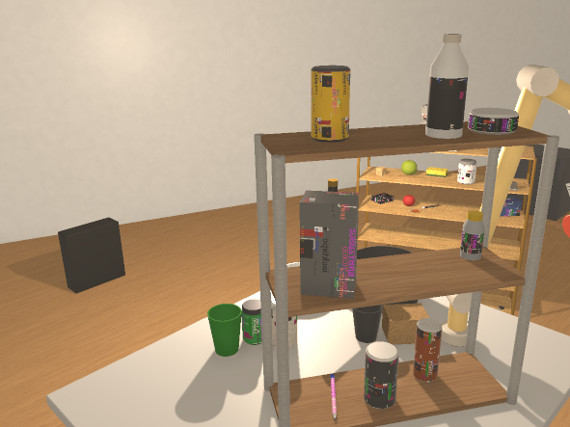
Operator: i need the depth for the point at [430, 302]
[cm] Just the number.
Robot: 149.4
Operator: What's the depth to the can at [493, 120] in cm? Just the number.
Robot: 92.0
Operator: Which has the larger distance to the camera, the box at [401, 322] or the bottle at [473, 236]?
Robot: box
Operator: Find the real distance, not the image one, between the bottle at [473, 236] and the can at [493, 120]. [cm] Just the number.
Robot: 25.6
